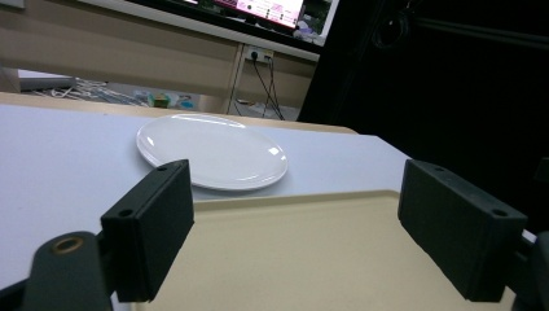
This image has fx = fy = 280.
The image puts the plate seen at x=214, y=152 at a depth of 402 millimeters.
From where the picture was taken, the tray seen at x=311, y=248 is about 291 millimeters away.
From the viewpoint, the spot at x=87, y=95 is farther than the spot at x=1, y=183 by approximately 1586 millimeters.
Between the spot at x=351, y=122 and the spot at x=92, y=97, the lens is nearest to the spot at x=351, y=122.
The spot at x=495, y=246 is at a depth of 67 millimeters.
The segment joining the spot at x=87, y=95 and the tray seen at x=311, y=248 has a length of 2048 millimeters.
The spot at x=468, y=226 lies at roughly 72 millimeters from the camera.
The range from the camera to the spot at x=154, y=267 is 68 millimeters.
